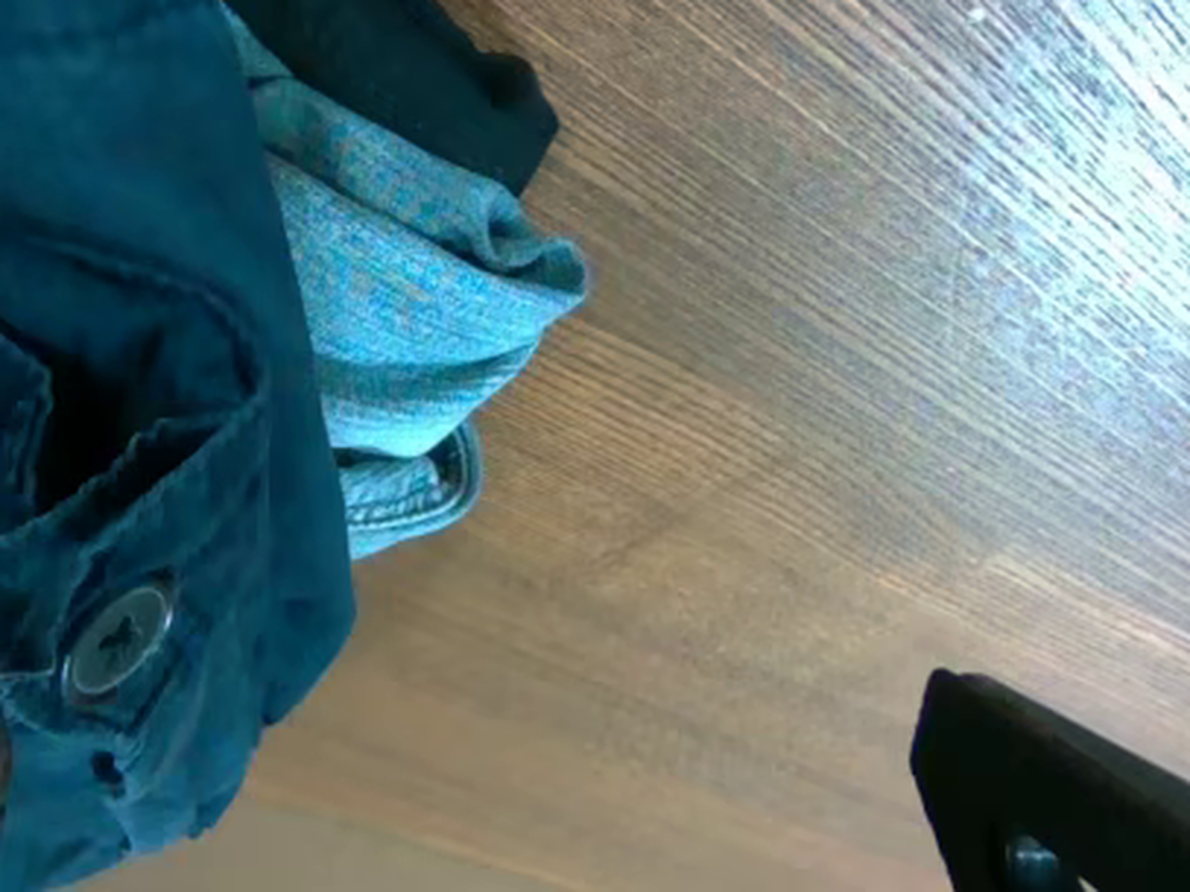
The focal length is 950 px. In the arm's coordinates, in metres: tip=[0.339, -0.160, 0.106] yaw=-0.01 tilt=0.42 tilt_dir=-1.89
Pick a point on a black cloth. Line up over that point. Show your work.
Black cloth: at (361, 16)
Spot straight below the gripper: (573, 83)
Offset right in the image ≈ -0.033 m
Offset up in the image ≈ 0.021 m
Image right, in the arm's axes = (cos(yaw), sin(yaw)) = (cos(-0.01), sin(-0.01)) = (1.000, -0.010)
Image up, in the arm's axes = (-sin(yaw), cos(yaw)) = (0.010, 1.000)
Move = offset right × image right + offset up × image up = -0.033 × (1.000, -0.010) + 0.021 × (0.010, 1.000) = (-0.033, 0.021) m
Goal = tip + move = (0.339, -0.160) + (-0.033, 0.021) = (0.306, -0.139) m
Length of the move = √((-0.033)² + 0.021²) = 0.039 m
Lined up to begin with (within 0.02 m)? 0.039 ≥ 0.02, so no
